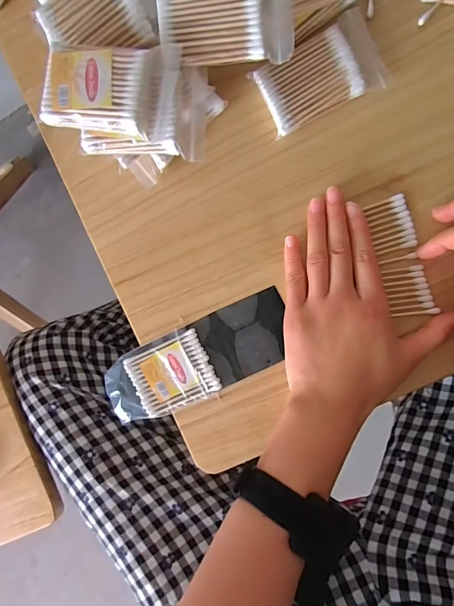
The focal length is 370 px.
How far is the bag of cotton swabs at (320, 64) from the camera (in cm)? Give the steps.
Endpoints: (262, 97), (374, 43)
Physical span ~ 9.8 cm
Span in pixels = sqrt((374 - 262)**2 + (97 - 43)**2) = 124 px
Depth = focal length * physical span / span in pixels = 370 * 9.8 / 124 = 29.2 cm
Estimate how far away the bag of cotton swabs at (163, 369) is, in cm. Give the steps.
Endpoints: (109, 400), (208, 356)
Physical span ~ 9.5 cm
Span in pixels = sqrt((208 - 109)**2 + (400 - 356)**2) = 108 px
Depth = focal length * physical span / span in pixels = 370 * 9.5 / 108 = 32.5 cm
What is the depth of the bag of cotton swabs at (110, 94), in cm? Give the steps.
Endpoints: (43, 94), (174, 94)
Physical span ~ 9.0 cm
Span in pixels = 174 - 43 = 131 px
Depth = focal length * physical span / span in pixels = 370 * 9.0 / 131 = 25.4 cm
